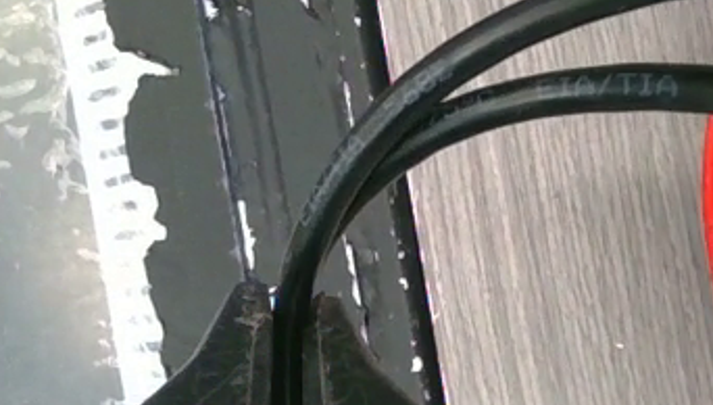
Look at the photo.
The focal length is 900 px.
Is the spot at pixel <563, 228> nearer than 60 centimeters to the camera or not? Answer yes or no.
yes
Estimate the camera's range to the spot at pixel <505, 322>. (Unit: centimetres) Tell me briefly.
It's 28.6 centimeters away.
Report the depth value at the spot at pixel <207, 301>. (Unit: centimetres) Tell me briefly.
I'd estimate 33.0 centimeters.
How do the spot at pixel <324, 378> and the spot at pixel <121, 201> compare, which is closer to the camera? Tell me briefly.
That's the spot at pixel <324, 378>.
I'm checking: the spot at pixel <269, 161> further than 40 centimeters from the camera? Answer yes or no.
no
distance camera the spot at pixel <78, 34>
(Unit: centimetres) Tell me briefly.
Maybe 34.6 centimeters.
